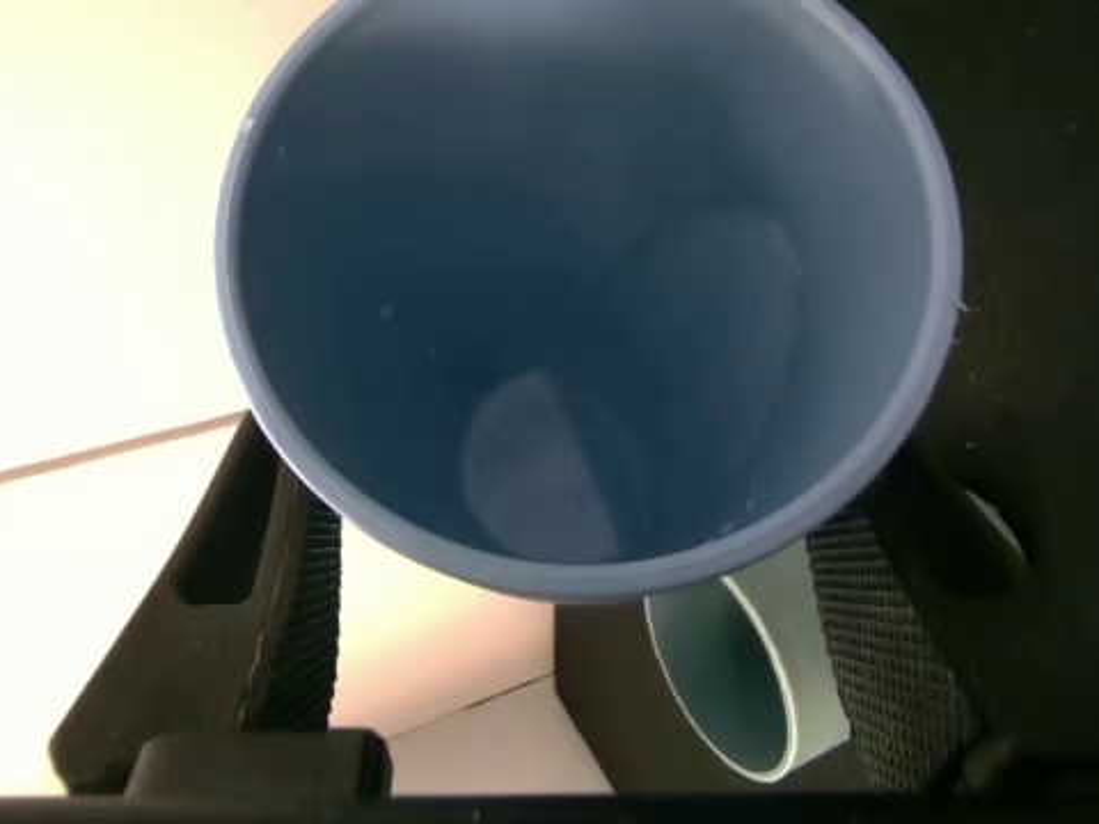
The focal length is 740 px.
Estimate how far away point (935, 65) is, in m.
0.214
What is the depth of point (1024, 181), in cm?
19.8
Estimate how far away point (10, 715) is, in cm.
56.8
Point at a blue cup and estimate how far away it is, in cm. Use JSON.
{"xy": [591, 225], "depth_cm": 12.3}
